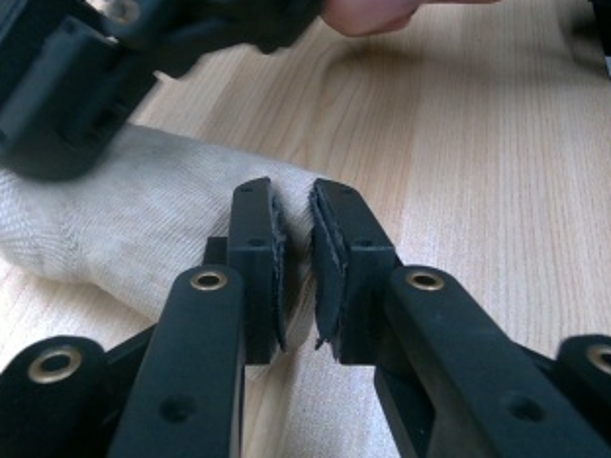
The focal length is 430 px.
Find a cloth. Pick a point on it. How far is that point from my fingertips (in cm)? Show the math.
Where the fingertips would meet: at (300, 230), depth ~ 11.2 cm
Cloth: at (110, 228), depth ~ 9.6 cm
Forward = object depth - fingertip depth = 9.6 - 11.2 = -1.6 cm
Right of the fingertips ~ -4.4 cm
Down from the fingertips ~ -0.1 cm
Total distance = sqrt(forward**2 + right**2 + down**2) = sqrt((-1.6)**2 + (-4.4)**2 + (-0.1)**2) = 4.7 cm
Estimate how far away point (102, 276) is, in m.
0.098
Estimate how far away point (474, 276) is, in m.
0.130
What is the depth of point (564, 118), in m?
0.171
